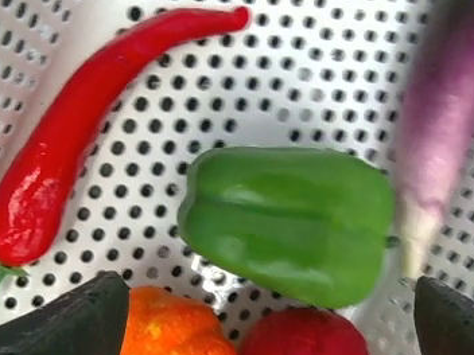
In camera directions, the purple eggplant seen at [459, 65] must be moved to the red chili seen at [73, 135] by 6.8 inches to the left, 1.5 inches down and 1.0 inches back.
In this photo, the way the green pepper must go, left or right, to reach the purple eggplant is right.
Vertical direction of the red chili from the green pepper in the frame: up
